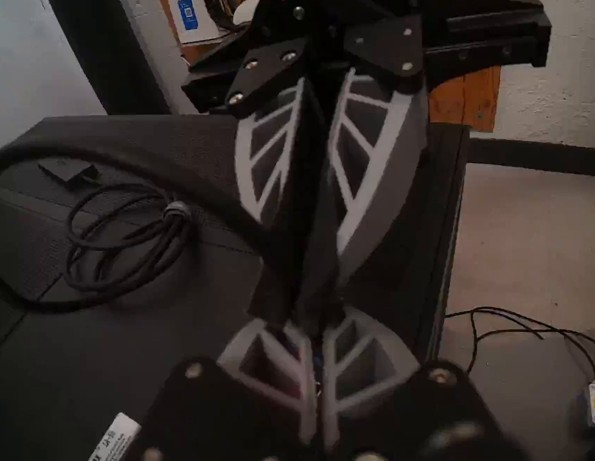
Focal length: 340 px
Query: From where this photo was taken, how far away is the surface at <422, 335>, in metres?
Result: Approx. 0.142 m.
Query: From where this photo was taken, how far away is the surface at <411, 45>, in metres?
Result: Approx. 0.108 m.
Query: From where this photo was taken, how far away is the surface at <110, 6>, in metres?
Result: Approx. 1.279 m.
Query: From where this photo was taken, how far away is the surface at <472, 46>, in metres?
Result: Approx. 0.121 m.
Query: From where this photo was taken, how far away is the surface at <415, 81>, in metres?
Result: Approx. 0.100 m.
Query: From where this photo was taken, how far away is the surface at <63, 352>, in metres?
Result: Approx. 0.177 m.
